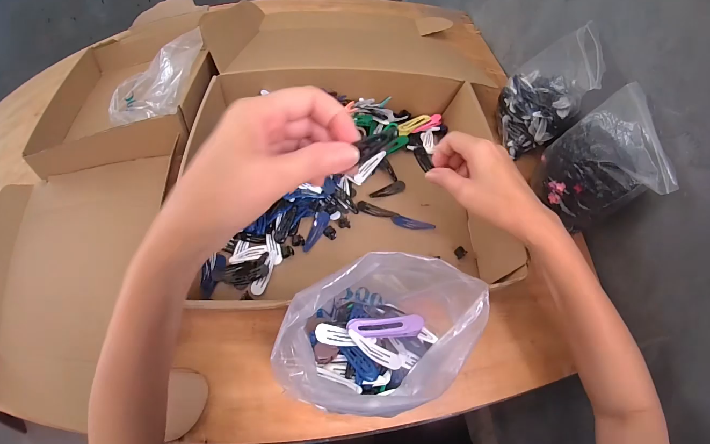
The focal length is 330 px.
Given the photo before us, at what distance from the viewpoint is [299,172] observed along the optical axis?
17.3 centimetres

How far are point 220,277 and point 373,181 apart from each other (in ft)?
0.663

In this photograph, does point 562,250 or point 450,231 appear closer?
point 562,250

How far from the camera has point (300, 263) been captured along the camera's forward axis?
13.05 inches

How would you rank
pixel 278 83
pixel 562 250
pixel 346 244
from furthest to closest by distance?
pixel 278 83 → pixel 346 244 → pixel 562 250

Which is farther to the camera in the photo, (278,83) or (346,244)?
(278,83)

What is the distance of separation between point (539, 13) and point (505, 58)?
0.136 metres

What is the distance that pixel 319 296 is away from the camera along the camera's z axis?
178 mm

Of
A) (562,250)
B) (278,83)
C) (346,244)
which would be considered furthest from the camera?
(278,83)

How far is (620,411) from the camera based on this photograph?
18.4 cm

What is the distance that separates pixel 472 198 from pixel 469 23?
62.9cm

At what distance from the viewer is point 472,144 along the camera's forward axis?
26.8cm

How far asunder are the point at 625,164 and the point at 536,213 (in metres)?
0.145

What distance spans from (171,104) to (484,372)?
0.473m

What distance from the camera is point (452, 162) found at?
0.321 metres

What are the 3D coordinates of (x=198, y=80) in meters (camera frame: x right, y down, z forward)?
(-0.197, -0.175, 0.348)

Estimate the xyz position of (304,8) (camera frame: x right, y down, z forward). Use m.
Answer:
(-0.129, -0.452, 0.593)

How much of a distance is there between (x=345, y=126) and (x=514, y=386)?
0.976ft

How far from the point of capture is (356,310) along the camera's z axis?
252 mm

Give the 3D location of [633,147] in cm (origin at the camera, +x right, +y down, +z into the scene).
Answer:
(27.9, -8.9, 24.7)

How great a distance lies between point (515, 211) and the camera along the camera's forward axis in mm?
236

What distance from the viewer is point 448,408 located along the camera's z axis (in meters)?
0.271
